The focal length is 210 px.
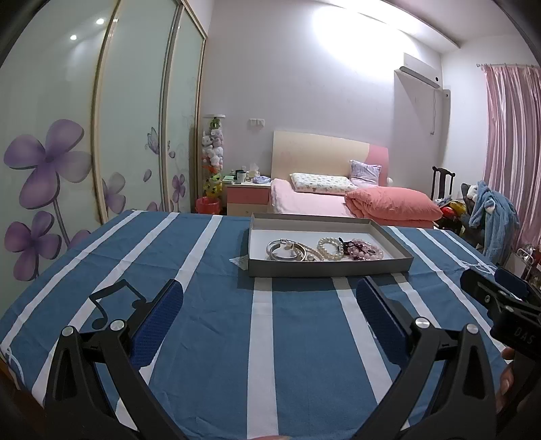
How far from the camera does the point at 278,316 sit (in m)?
0.251

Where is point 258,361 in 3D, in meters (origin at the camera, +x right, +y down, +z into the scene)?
(-0.012, 0.151, 0.186)

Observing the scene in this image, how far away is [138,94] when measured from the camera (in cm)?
93.0

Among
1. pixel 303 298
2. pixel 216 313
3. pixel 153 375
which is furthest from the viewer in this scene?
pixel 303 298

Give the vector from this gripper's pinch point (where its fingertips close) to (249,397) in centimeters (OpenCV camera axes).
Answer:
(-1.9, 13.3, 1.3)

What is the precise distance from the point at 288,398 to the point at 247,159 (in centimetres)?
232.2

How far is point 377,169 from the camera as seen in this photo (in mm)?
2221

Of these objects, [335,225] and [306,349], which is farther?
[335,225]

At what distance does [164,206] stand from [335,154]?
1.862m

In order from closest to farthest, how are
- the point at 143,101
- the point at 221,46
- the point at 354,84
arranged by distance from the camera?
the point at 143,101
the point at 221,46
the point at 354,84

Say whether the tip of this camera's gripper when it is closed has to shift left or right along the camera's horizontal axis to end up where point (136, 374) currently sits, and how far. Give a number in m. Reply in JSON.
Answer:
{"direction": "left", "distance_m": 0.039}

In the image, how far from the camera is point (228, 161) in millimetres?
2283

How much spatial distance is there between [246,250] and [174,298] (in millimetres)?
309

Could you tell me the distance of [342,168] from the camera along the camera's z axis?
227.8 centimetres

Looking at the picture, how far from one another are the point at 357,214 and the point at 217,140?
1524 millimetres

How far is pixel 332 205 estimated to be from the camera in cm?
168.0

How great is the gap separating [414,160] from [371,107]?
3.226 feet

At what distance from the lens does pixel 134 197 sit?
1107 millimetres

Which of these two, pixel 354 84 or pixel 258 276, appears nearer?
pixel 258 276

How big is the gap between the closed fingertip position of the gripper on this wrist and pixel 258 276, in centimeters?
20.3

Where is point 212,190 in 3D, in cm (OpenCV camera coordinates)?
(-61.7, -31.3, 217.4)

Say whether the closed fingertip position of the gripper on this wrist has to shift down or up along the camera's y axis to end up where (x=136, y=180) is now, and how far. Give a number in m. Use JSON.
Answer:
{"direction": "up", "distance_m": 0.280}

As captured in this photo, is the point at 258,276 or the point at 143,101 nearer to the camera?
the point at 258,276

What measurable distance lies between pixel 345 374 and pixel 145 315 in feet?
0.686

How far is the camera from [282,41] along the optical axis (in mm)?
1769

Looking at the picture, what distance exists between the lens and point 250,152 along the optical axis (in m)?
2.261

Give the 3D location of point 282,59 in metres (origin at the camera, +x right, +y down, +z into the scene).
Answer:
(0.147, -1.835, 1.865)
